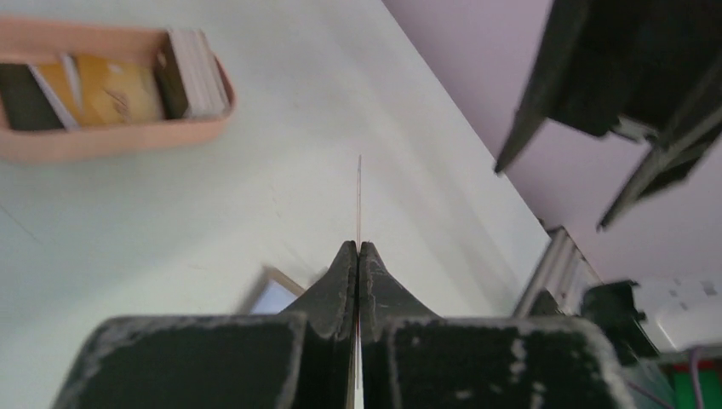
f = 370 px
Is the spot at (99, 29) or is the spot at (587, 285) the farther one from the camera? the spot at (587, 285)
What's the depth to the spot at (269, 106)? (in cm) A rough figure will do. 43 cm
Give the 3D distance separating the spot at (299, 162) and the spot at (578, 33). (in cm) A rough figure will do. 29 cm
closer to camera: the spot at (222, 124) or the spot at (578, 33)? the spot at (578, 33)
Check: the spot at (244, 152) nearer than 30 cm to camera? no
